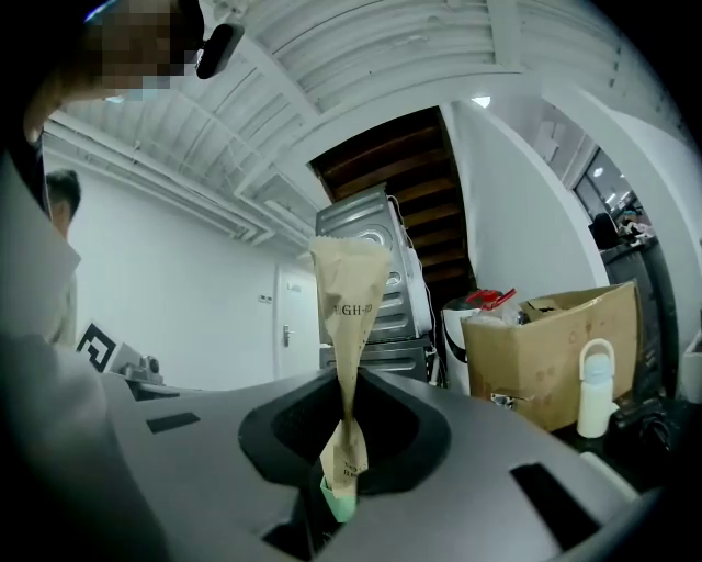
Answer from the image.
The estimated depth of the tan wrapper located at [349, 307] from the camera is 0.08 m.
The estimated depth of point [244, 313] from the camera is 1.81 m.
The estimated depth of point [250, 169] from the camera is 1.35 m.
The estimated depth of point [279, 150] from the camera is 1.06 m.
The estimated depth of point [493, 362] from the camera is 0.37 m.
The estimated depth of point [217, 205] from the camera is 1.38 m.
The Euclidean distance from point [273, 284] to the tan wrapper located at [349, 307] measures 2.47 m.
